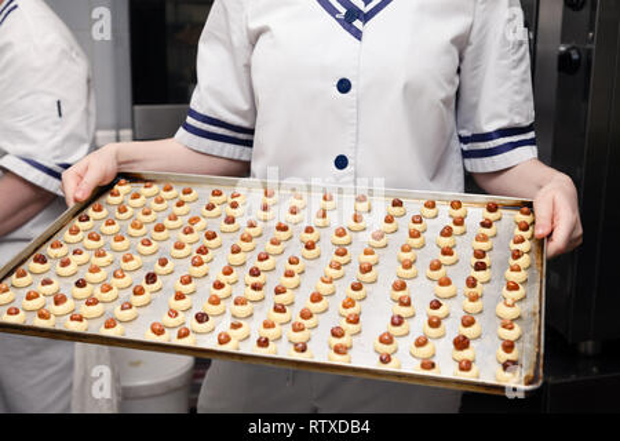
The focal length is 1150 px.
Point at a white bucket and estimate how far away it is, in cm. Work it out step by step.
Position in the image: (153, 381)
Opposite edges: (119, 370), (189, 392)
Apparent span = √((189 − 119)² + (392 − 370)²) = 73 px
True span ≈ 19.4 cm
Distance = focal length × true span / apparent span = 1150 × 19.4 / 73 = 305.6 cm
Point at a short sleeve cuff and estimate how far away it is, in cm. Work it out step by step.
Position in the image: (498, 149)
Opposite edges: (463, 156), (535, 141)
Apparent span = √((535 − 463)² + (156 − 141)²) = 74 px
True span ≈ 15.2 cm
Distance = focal length × true span / apparent span = 1150 × 15.2 / 74 = 236.2 cm
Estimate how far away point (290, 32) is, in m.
2.31
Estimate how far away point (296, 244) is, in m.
2.40
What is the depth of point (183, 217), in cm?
249.3
